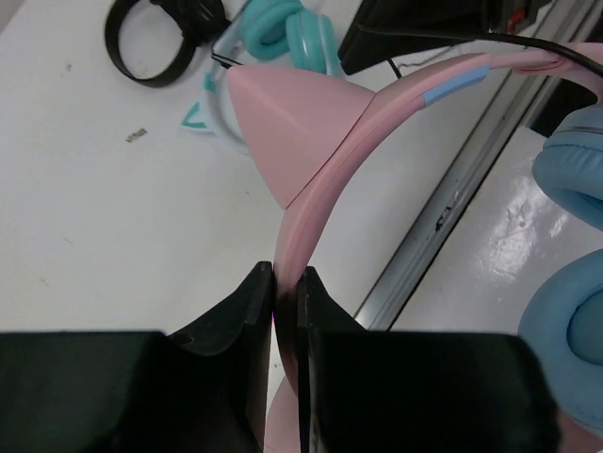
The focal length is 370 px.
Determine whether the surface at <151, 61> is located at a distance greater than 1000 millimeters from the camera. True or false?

false

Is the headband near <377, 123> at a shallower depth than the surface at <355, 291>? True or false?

true

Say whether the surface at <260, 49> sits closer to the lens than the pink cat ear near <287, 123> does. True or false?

false

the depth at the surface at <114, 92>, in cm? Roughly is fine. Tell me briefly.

The surface at <114, 92> has a depth from the camera of 53 centimeters.

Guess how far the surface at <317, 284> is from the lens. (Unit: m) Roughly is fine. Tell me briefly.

The camera is separated from the surface at <317, 284> by 0.12 meters.

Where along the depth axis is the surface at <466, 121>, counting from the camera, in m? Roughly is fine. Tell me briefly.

From the lens, the surface at <466, 121> is about 0.46 meters away.

